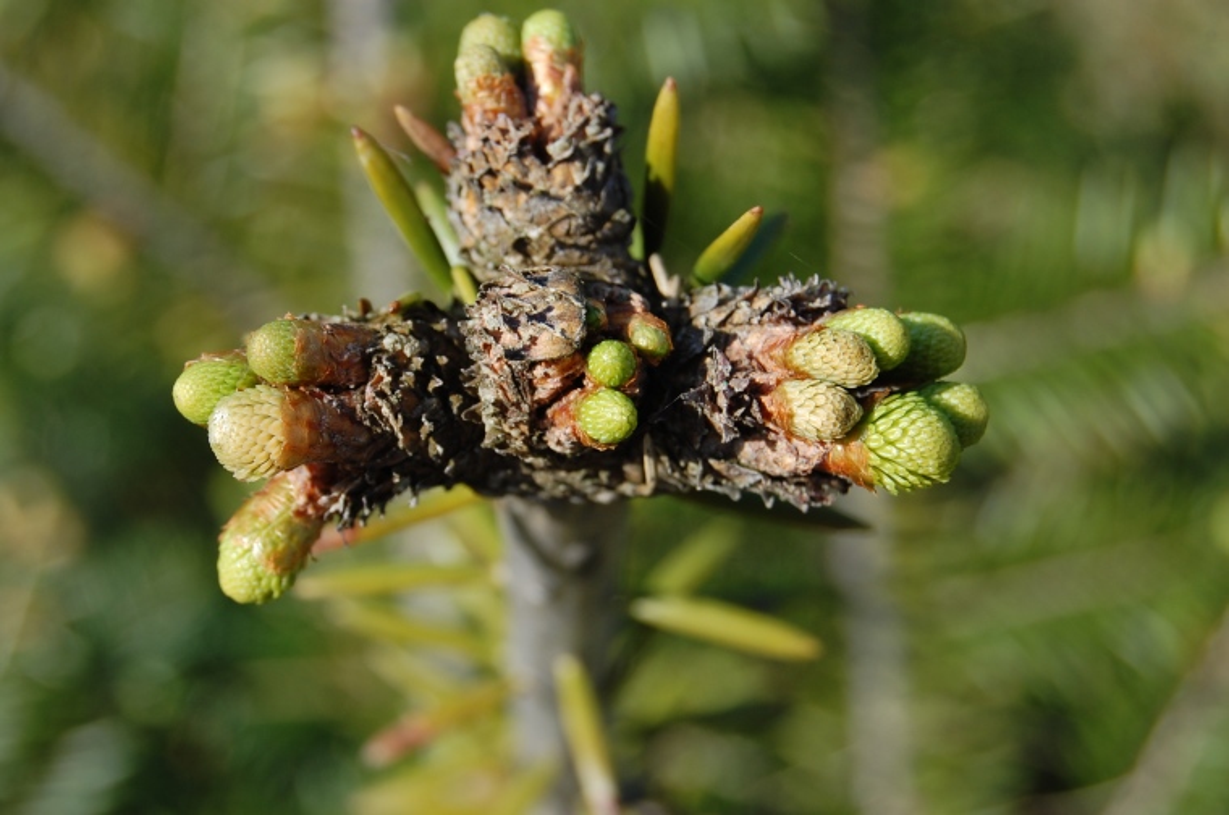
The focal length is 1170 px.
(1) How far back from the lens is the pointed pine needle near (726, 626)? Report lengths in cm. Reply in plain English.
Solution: The depth of the pointed pine needle near (726, 626) is 10.1 cm.
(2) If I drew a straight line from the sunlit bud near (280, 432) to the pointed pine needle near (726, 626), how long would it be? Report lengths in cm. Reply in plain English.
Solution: The distance separating the sunlit bud near (280, 432) and the pointed pine needle near (726, 626) is roughly 5.1 cm.
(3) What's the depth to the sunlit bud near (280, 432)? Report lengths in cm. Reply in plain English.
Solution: The z-distance from the camera to the sunlit bud near (280, 432) is 6.1 cm.
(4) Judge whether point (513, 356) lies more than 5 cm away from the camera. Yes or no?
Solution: Yes
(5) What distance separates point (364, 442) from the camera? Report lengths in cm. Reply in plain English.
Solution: The camera's distance to point (364, 442) comes out to 6.6 cm.
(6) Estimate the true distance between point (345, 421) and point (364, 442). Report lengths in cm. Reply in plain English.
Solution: The distance of point (345, 421) from point (364, 442) is about 0.2 cm.
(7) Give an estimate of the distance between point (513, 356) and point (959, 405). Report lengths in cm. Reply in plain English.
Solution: The segment joining point (513, 356) and point (959, 405) has a length of 2.5 cm.
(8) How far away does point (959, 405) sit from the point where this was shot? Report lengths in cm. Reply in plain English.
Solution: Point (959, 405) sits 6.6 cm from the camera.
